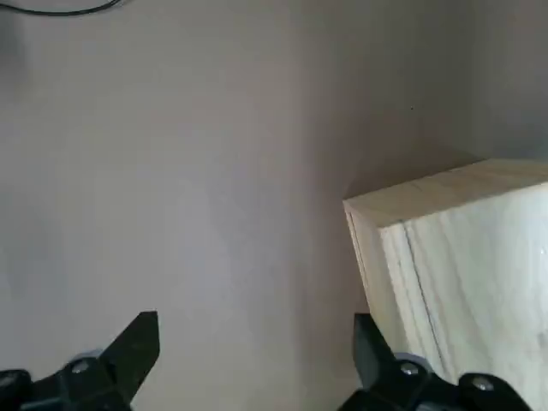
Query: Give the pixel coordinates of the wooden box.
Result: (x=462, y=256)
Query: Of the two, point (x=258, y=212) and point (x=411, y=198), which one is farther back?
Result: point (x=258, y=212)
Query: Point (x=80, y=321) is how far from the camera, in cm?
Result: 61.0
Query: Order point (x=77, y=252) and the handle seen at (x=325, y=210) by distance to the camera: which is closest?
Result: not in view
